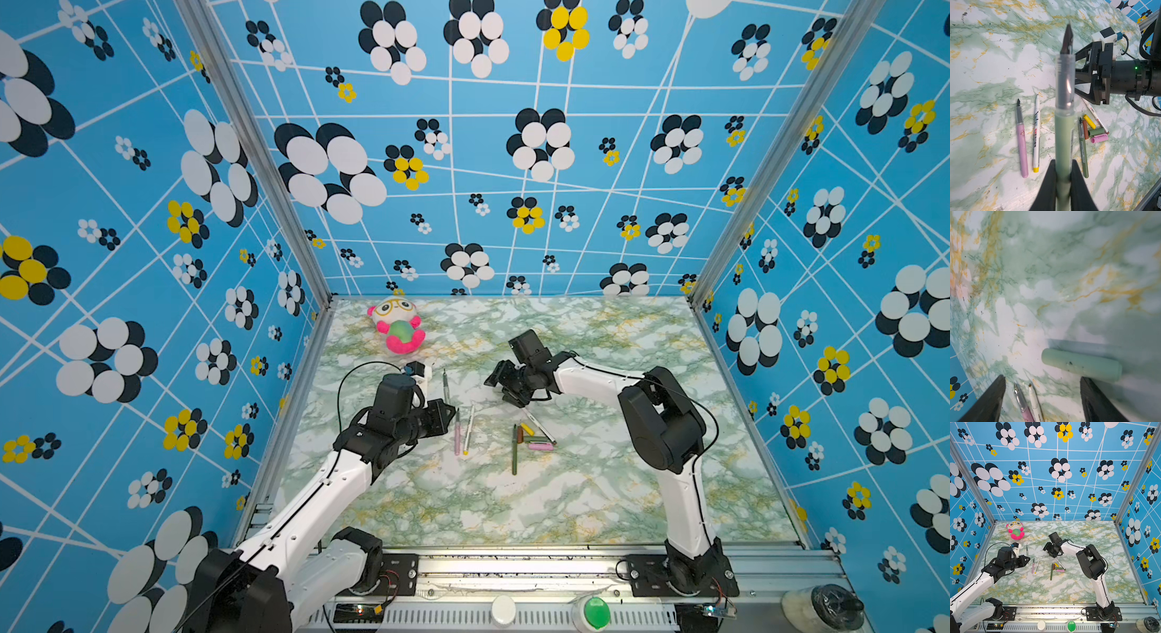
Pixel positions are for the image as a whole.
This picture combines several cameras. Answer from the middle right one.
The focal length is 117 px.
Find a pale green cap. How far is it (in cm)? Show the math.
Pixel: (1082, 366)
Opposite edges: (1041, 355), (1121, 373)
Size in the image = √((1121 − 1041)² + (373 − 355)²) = 82 px
True size ≈ 6.1 cm
Depth = focal length × true size / size in the image = 117 × 6.1 / 82 = 8.7 cm
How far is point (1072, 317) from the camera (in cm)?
8.4
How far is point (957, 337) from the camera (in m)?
0.334
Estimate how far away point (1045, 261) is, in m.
0.083
